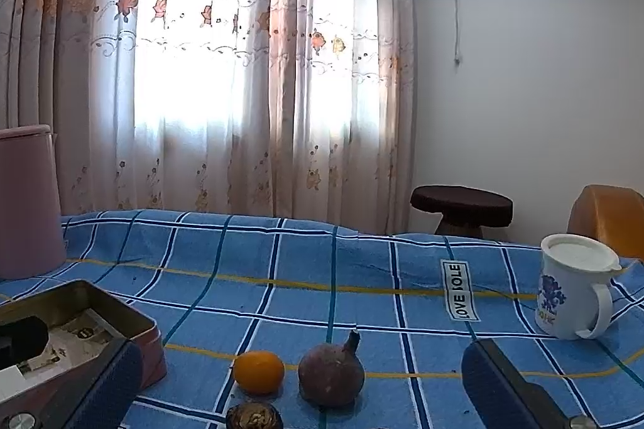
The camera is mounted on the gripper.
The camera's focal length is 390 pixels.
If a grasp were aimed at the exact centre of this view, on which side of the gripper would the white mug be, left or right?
Right
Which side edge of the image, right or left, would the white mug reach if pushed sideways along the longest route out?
Left
